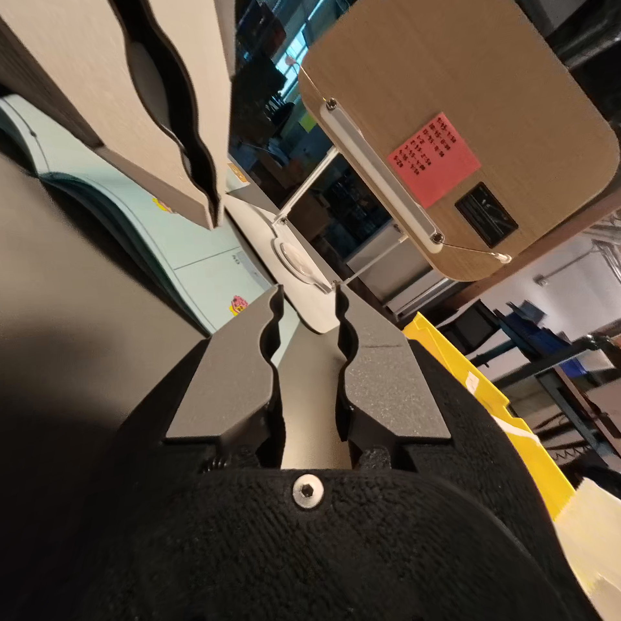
Which is nearest the camera out of the spot at pixel (x=307, y=62) and the spot at pixel (x=578, y=246)?
a. the spot at pixel (x=578, y=246) b. the spot at pixel (x=307, y=62)
Answer: b
How far apart are the spot at pixel (x=237, y=125) and the spot at pixel (x=494, y=42) in real space, point to point?
a. 44 cm b. 192 cm c. 399 cm d. 92 cm
Answer: c
The spot at pixel (x=237, y=125) or the spot at pixel (x=494, y=42), which one's closer?
a. the spot at pixel (x=237, y=125) b. the spot at pixel (x=494, y=42)
Answer: b
Give me the range from the camera to the spot at pixel (x=84, y=449).
a. 21 cm b. 5 cm c. 10 cm d. 43 cm
Answer: c
